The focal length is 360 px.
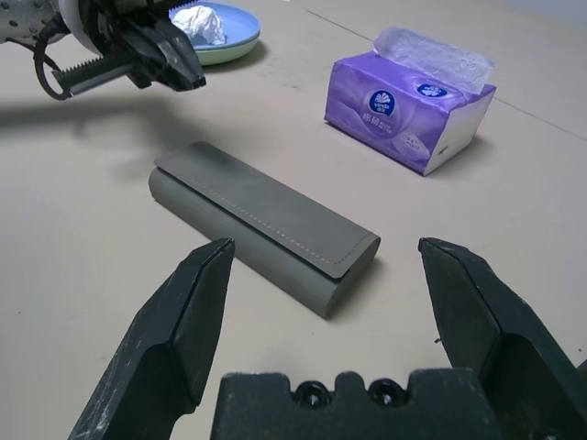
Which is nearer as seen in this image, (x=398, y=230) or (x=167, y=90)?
(x=398, y=230)

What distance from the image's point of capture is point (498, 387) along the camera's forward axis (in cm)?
8.0

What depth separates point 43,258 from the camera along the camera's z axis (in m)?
0.207

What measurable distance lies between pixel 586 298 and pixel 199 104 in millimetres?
357

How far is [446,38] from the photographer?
661 mm

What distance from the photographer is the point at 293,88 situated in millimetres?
424

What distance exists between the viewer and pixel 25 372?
16.0cm

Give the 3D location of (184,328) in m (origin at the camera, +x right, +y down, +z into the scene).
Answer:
(-0.023, 0.024, 0.081)

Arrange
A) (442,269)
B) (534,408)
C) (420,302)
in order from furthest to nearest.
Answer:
(420,302) > (442,269) > (534,408)

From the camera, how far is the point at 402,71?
0.313 meters

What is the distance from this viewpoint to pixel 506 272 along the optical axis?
23.4 cm

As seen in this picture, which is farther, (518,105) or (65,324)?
(518,105)

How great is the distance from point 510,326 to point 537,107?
0.487 m

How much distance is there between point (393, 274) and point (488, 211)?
0.115 meters

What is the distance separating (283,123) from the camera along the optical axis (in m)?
0.359

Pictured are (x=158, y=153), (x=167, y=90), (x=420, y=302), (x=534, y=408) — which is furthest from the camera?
(x=167, y=90)

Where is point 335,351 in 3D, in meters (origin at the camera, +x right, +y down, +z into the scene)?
(0.024, 0.066, 0.183)

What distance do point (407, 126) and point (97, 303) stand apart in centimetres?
25.8

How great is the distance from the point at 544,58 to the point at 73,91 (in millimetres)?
726

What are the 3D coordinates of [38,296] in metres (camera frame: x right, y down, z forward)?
(-0.132, 0.040, 0.189)

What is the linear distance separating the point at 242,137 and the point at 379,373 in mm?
232

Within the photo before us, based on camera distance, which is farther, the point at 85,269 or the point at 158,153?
the point at 158,153

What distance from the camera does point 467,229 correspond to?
0.863ft
